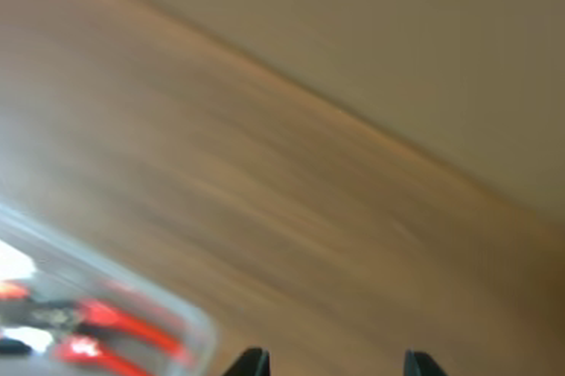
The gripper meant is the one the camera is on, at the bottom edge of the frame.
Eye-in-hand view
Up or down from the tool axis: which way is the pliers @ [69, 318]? down
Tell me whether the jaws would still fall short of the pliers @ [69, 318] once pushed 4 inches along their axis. yep
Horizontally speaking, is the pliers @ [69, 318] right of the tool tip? nope
